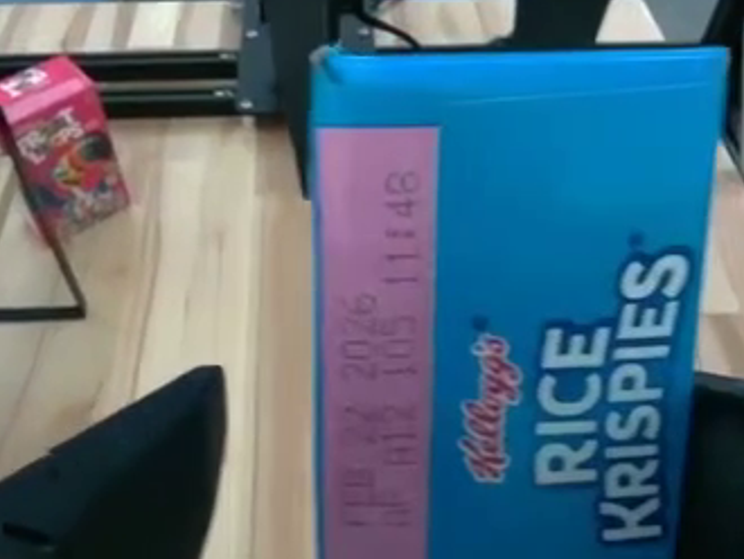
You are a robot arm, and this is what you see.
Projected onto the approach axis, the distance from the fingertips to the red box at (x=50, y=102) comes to 38 centimeters.
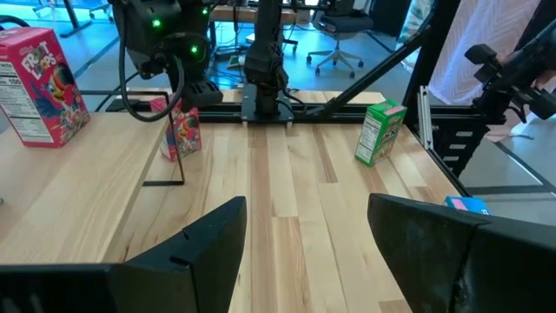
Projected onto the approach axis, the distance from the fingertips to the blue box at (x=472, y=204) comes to 21 centimeters.
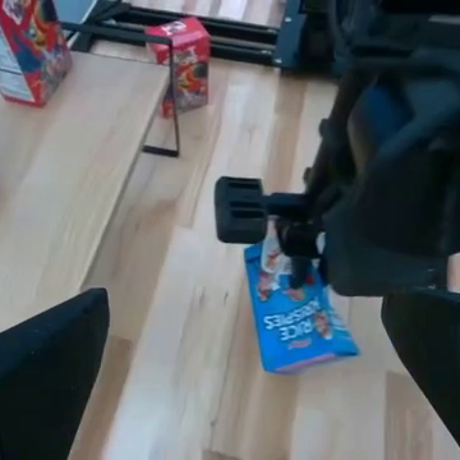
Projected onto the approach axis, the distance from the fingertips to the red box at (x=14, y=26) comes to 28 centimeters.
